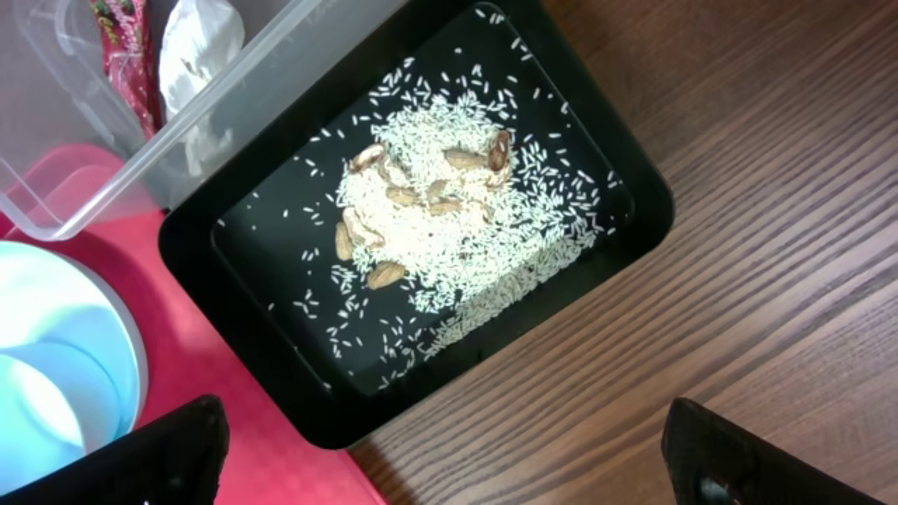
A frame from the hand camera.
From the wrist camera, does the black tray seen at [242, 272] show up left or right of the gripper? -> left
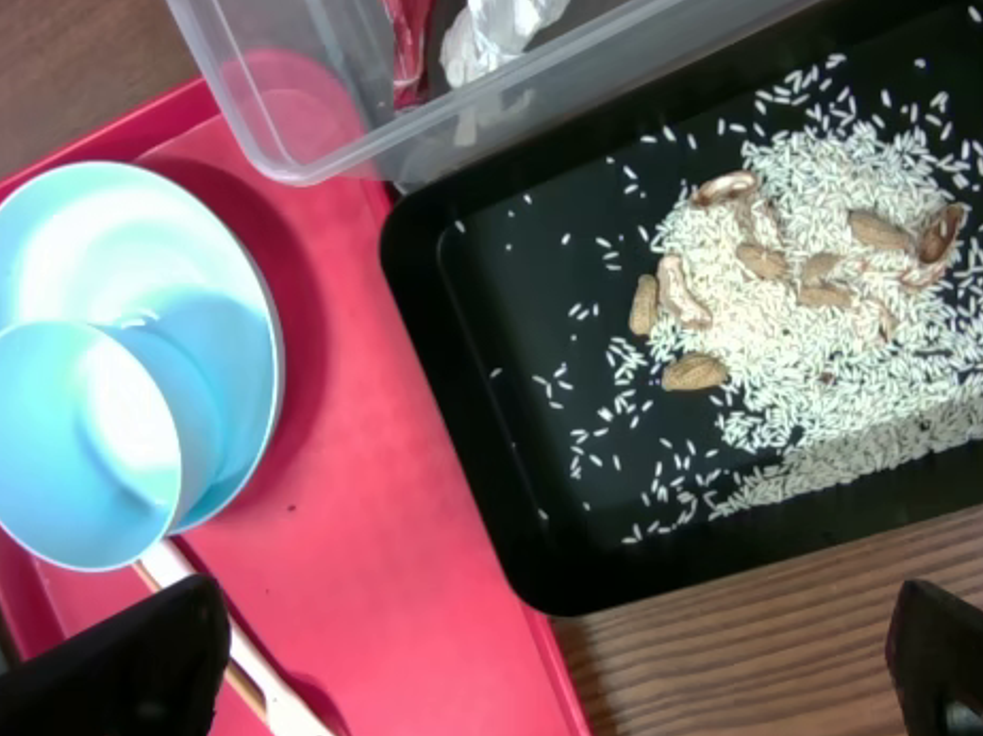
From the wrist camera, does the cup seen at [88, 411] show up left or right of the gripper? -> left
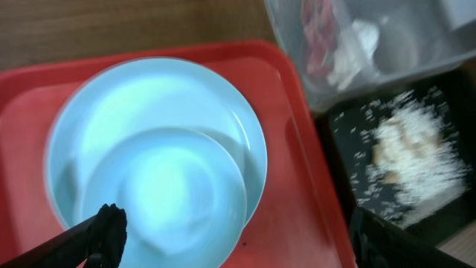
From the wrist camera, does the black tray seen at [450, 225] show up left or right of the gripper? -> right
